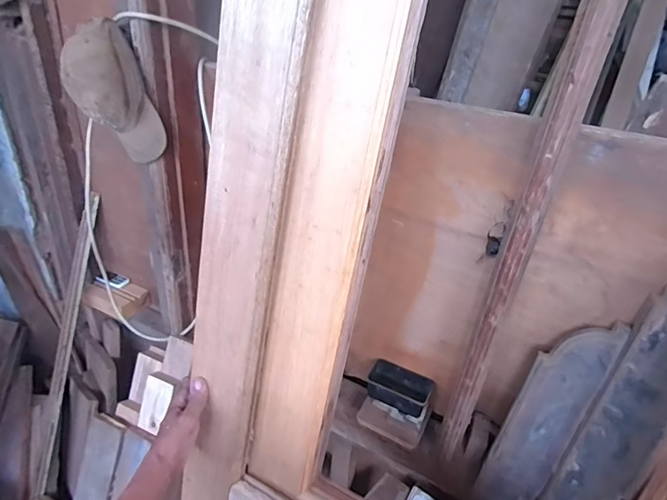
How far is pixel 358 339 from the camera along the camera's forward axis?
3.370ft

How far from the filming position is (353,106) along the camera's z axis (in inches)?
18.38

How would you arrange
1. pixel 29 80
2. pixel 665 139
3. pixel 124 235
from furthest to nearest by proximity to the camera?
pixel 124 235
pixel 29 80
pixel 665 139

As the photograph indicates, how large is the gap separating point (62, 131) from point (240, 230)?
0.924m

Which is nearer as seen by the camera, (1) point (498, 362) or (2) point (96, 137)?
(1) point (498, 362)

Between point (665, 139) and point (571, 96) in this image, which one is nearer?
point (571, 96)

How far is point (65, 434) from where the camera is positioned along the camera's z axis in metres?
1.382

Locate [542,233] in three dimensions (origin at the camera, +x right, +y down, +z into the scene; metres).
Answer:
(0.360, -0.028, 0.721)

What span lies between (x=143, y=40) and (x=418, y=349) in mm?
853

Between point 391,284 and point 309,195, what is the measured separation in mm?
459

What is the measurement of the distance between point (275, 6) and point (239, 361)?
442mm

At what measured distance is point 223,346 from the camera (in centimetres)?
59.1

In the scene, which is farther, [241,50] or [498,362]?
[498,362]

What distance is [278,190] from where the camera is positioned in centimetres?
49.7

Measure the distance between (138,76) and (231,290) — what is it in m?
0.519

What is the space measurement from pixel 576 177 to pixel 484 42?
10.17 inches

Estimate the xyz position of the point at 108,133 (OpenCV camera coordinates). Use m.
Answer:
(-0.622, -0.323, 1.156)

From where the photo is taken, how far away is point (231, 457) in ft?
2.130

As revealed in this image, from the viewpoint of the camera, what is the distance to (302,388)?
23.83 inches

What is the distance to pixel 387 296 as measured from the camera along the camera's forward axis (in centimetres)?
94.0

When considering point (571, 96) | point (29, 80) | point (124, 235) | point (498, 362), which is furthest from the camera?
point (124, 235)

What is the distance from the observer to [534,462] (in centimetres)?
77.2

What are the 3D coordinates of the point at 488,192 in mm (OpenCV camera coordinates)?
(276, -103, 746)
